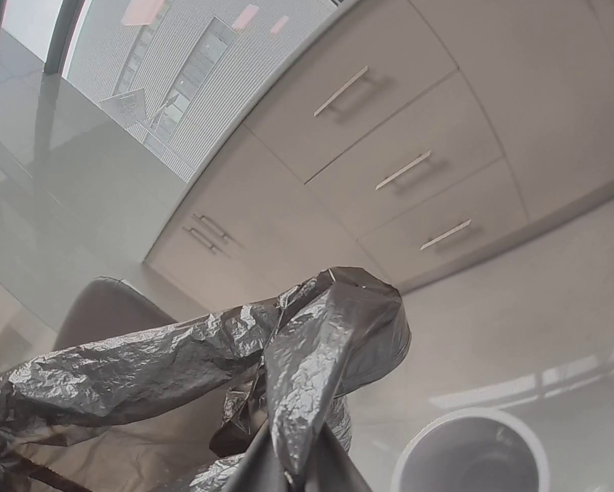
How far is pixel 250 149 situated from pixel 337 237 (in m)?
0.346

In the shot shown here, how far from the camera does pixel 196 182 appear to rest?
2.454 ft

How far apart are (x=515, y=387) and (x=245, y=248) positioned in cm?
86.4

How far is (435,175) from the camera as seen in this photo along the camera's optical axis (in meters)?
0.602

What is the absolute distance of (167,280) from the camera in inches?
42.58

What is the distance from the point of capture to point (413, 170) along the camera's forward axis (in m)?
0.607

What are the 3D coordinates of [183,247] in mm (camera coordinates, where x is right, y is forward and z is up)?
(-465, 936, 1)

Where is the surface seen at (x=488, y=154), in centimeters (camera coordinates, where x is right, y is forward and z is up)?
(42.0, 53.7, 22.1)

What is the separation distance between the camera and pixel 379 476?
0.512 metres

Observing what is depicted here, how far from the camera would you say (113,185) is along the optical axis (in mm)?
1082

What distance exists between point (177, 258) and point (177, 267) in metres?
0.054

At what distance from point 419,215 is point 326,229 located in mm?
263

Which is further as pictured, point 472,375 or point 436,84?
point 472,375

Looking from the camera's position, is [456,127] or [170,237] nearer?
[456,127]

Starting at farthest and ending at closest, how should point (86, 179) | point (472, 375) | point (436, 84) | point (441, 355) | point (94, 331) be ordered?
point (86, 179)
point (441, 355)
point (472, 375)
point (436, 84)
point (94, 331)

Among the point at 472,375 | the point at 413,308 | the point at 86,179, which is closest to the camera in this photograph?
the point at 472,375

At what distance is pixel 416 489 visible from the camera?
1.023 ft

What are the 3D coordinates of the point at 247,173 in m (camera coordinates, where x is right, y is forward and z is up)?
(-0.160, 0.700, 0.200)

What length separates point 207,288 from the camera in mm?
1068

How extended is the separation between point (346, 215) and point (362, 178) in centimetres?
11.9

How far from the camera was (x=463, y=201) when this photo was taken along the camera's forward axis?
24.54 inches

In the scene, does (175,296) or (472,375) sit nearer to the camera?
(472,375)

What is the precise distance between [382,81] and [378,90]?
0.021m
